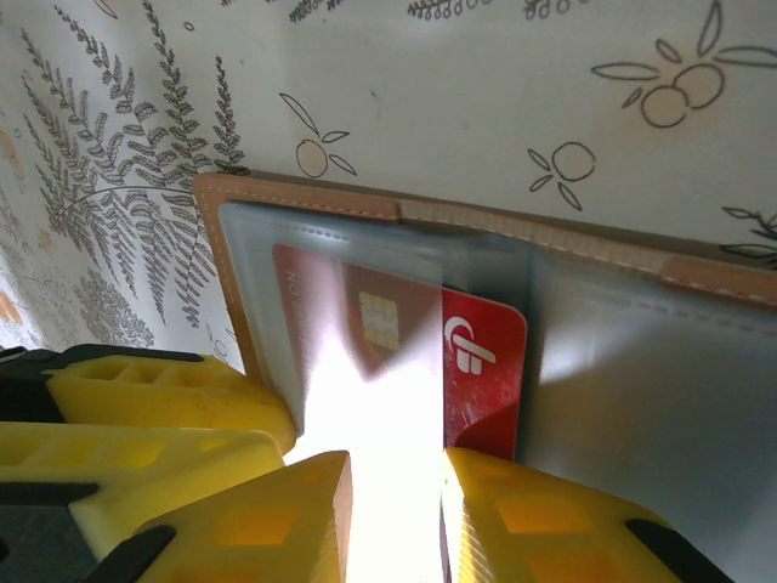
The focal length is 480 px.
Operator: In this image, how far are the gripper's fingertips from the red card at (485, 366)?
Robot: 31 mm
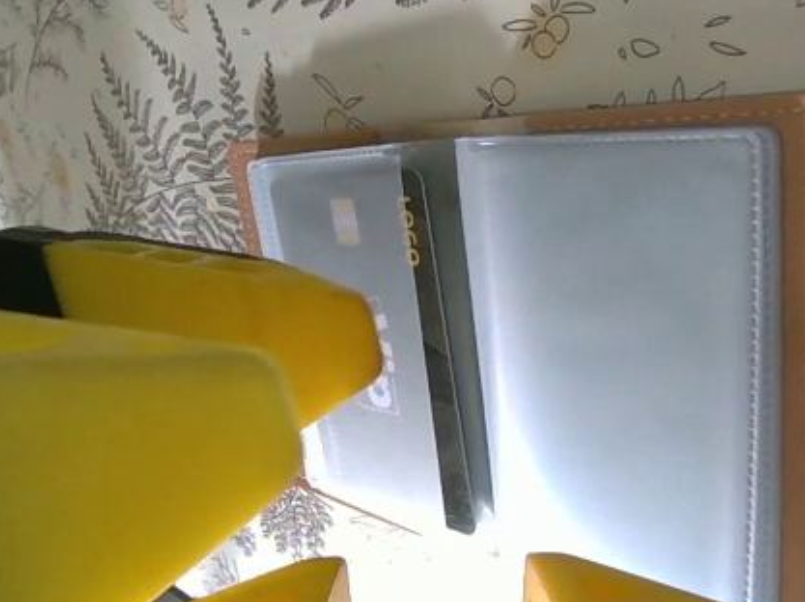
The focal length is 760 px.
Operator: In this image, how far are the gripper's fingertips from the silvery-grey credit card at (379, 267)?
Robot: 90 mm
